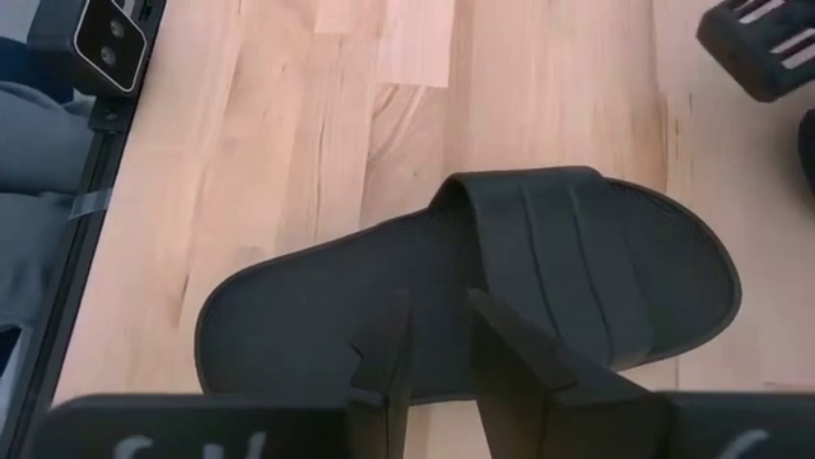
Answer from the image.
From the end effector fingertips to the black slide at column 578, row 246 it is 10.0 cm.
